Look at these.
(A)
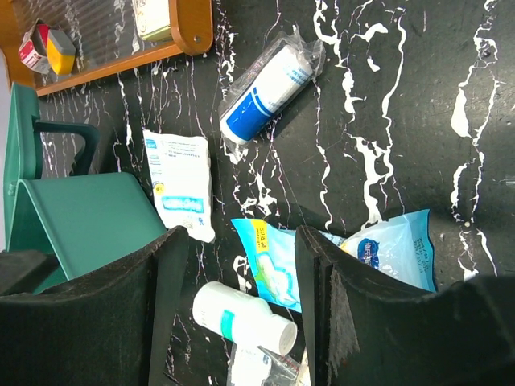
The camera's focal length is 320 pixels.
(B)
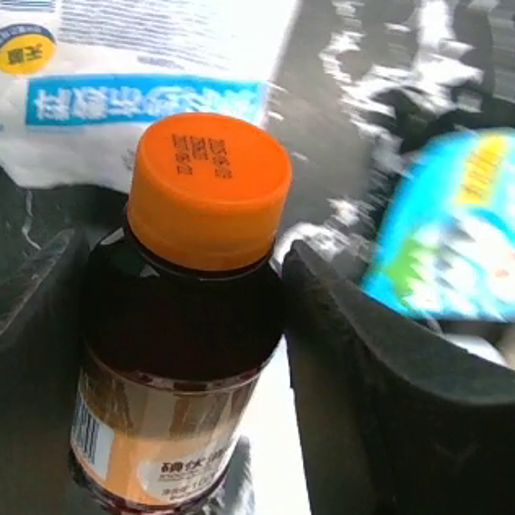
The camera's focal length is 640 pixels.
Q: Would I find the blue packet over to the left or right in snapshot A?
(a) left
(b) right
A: b
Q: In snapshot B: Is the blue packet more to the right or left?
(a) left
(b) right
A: b
